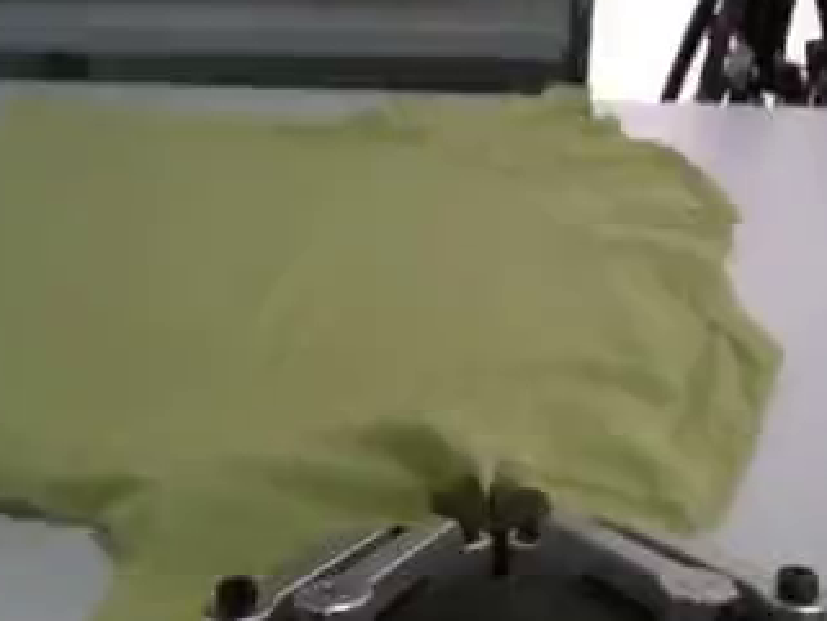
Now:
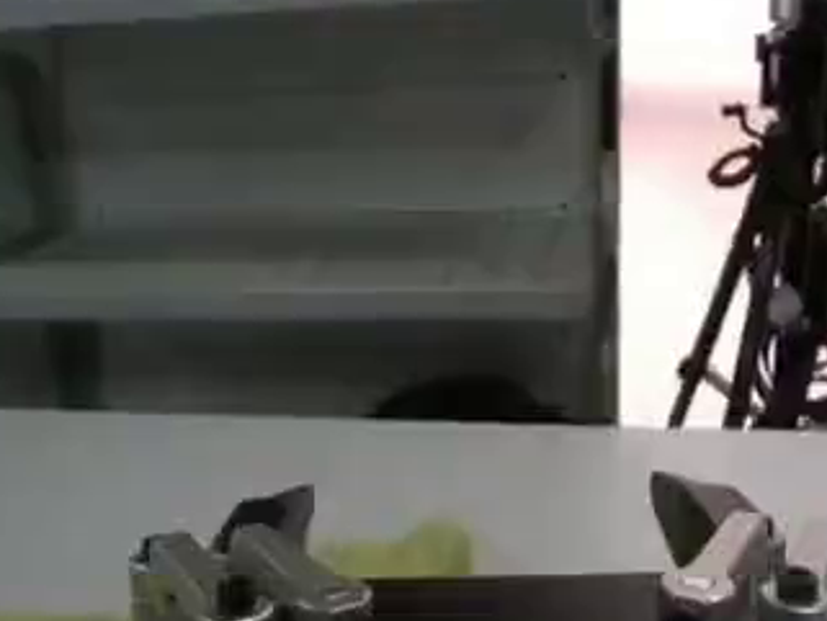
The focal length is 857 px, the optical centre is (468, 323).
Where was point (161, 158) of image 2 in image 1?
out of view
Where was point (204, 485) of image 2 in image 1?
[265, 131]
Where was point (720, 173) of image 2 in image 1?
out of view
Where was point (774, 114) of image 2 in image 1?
out of view
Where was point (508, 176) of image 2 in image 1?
out of view
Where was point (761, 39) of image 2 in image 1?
out of view
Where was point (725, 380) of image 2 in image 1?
hidden
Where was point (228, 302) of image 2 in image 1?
[231, 40]
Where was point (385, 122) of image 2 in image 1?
out of view
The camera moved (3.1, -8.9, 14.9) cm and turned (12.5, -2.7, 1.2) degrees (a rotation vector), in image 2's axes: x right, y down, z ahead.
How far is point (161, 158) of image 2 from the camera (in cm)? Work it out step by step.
In image 1: out of view, so can't triangulate
Depth by eye ≈ 139.9 cm
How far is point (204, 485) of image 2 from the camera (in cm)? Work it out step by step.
In image 1: (265, 131)
Lens distortion: small
Without the rotation = (265, 131) rotated by (-12.5, 2.7, -1.2) degrees = (310, 326)
Shift in y = 326 - 485 = -159 px
Pixels from centre = 326 - 323 = 3 px
Depth = (focal length * move down - pixels from centre * move ahead) / shift = (857 * (-8.9) - 3 * 14.9) / (-159) = (-7627.3 - 44.7) / (-159) = -7672 / (-159) = 48.3 cm
